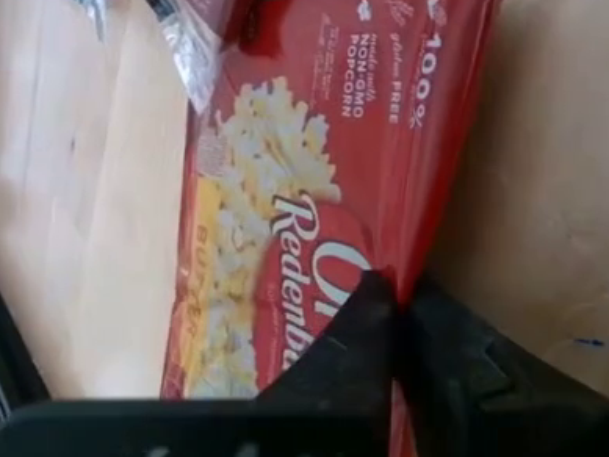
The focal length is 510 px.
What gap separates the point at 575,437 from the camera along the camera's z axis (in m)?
0.038

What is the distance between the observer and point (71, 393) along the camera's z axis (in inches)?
10.48

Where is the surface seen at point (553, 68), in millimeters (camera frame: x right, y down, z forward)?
(43, -28, 84)

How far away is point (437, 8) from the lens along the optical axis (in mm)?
85

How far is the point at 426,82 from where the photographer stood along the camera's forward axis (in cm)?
8.7

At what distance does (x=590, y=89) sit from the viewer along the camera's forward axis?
0.262 feet

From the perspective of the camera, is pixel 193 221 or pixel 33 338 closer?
pixel 193 221

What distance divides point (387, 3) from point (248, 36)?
4.5 cm

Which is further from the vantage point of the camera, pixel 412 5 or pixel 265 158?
pixel 265 158

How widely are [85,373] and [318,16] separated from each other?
210mm

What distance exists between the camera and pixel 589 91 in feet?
0.262

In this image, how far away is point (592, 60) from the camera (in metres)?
0.079

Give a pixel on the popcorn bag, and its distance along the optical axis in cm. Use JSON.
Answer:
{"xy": [315, 194], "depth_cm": 11.1}

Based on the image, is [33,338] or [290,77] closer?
[290,77]

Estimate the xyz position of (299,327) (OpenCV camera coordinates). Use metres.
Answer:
(-0.001, 0.023, 0.118)

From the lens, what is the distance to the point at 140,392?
209 millimetres

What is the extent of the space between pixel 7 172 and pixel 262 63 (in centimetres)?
25.0

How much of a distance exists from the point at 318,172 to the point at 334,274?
0.87 inches
